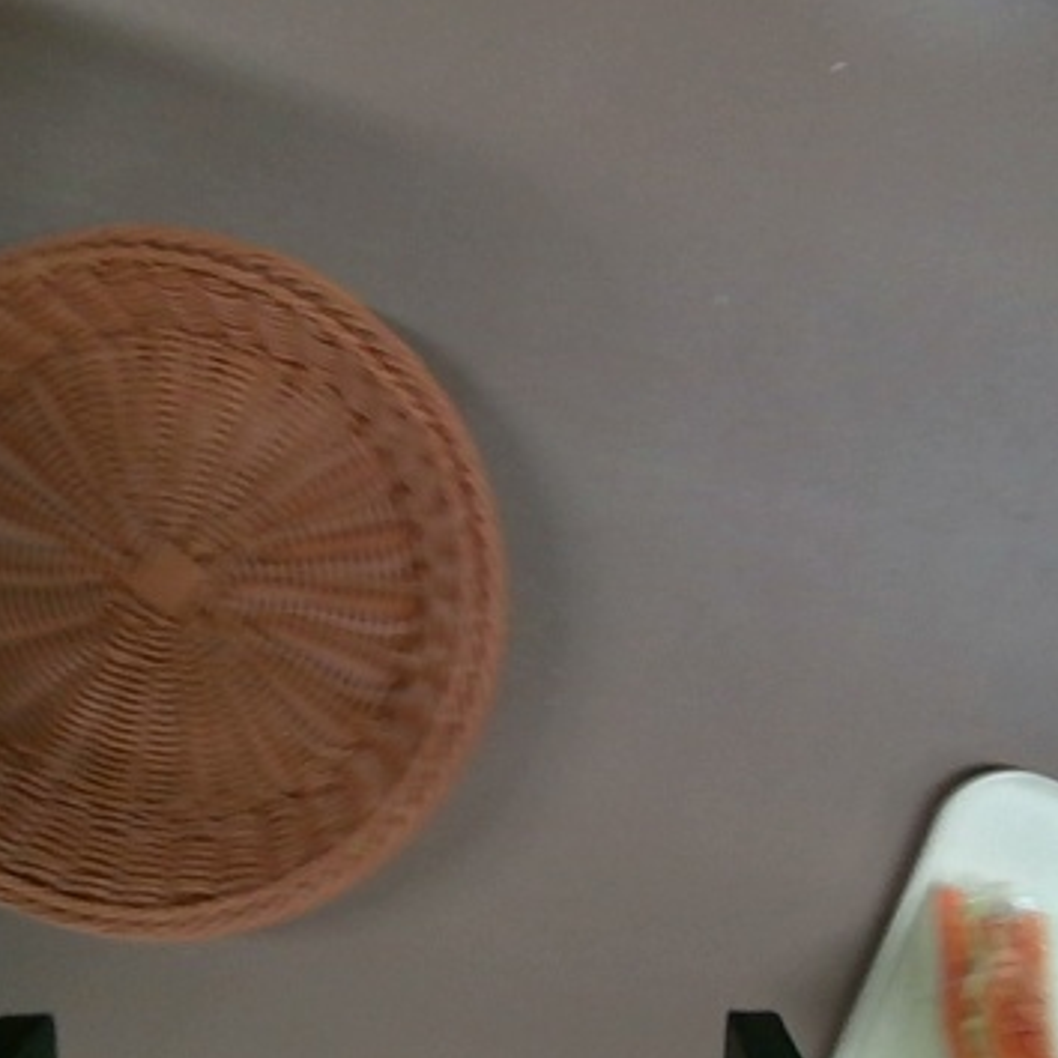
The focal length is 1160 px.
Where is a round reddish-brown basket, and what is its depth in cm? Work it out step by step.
Pixel: (147, 551)
Edges: (146, 228), (146, 936)
Size in pixels = 936 - 228 = 708 px
Real size ≈ 29.2 cm
Distance = focal length · real size / size in pixels = 1160 · 29.2 / 708 = 47.8 cm
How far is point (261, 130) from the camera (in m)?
0.503
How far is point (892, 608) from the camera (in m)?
0.533
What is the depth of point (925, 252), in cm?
51.6
